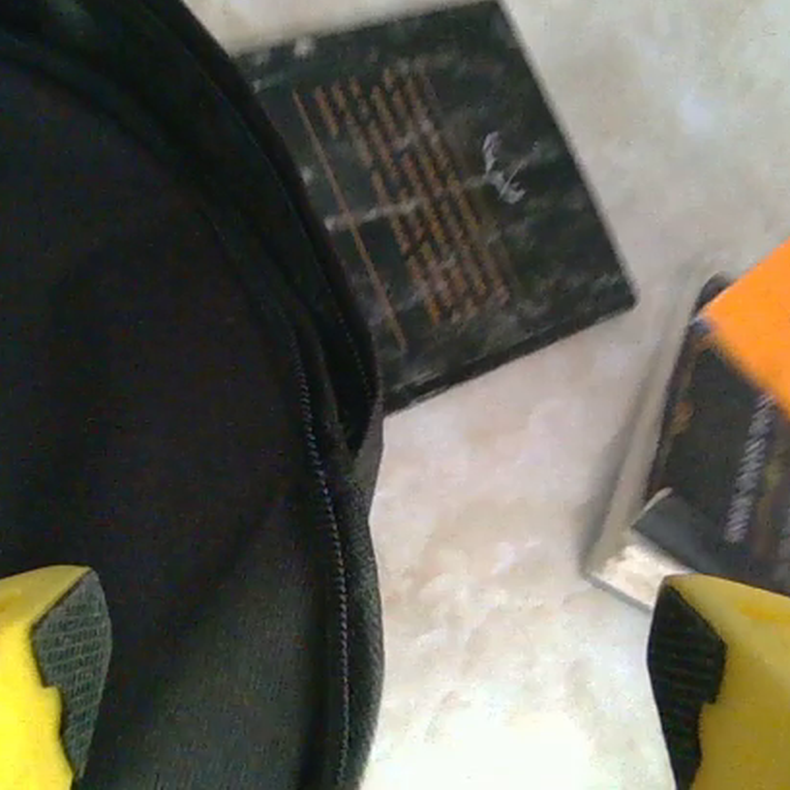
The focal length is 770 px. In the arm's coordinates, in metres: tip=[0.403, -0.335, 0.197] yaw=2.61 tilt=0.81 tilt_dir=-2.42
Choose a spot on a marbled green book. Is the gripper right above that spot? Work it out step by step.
Marbled green book: at (434, 219)
Spot straight below the gripper: (220, 585)
Gap right in the image ≈ 0.071 m
Gap up in the image ≈ 0.132 m
Image right, in the arm's axes = (cos(yaw), sin(yaw)) = (cos(2.61), sin(2.61)) = (-0.862, 0.507)
Image up, in the arm's axes = (-sin(yaw), cos(yaw)) = (-0.507, -0.862)
Move = gap right × image right + gap up × image up = 0.071 × (-0.862, 0.507) + 0.132 × (-0.507, -0.862) = (-0.128, -0.078) m
New position = tip + move = (0.403, -0.335) + (-0.128, -0.078) = (0.275, -0.413) m
Distance to move = √((-0.128)² + (-0.078)²) = 0.150 m
Lined up (within 0.02 m)? 0.150 ≥ 0.02, so no
